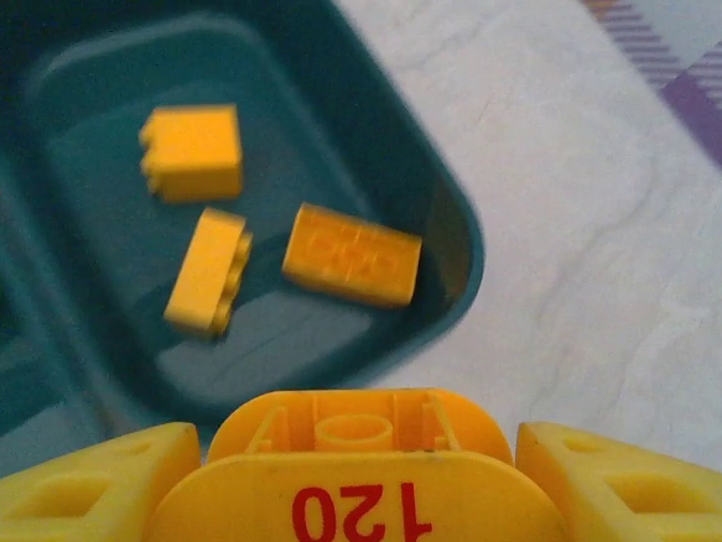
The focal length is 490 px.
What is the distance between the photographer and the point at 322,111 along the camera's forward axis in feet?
0.892

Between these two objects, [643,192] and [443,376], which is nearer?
[443,376]

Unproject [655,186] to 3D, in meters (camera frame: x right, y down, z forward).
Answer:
(0.206, -0.059, 0.341)

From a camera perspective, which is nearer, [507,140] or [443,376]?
[443,376]

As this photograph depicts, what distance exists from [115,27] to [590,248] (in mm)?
307

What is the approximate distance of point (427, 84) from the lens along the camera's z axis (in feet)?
1.048

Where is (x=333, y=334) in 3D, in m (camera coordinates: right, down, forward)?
(-0.014, 0.032, 0.245)

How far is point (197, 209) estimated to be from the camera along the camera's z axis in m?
0.248

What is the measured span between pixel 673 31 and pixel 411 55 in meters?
0.255

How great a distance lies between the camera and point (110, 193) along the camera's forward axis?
0.239 meters

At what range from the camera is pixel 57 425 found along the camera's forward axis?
0.659 ft

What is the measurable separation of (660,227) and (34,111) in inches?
15.06

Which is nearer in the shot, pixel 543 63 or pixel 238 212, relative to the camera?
pixel 238 212

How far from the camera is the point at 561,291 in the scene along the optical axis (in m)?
0.291

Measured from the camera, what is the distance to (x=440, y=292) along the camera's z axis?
8.93 inches

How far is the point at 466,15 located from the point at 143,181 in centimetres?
25.7

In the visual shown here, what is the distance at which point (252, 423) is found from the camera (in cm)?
9.0

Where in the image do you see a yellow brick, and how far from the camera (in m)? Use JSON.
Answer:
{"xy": [356, 423], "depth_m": 0.086}
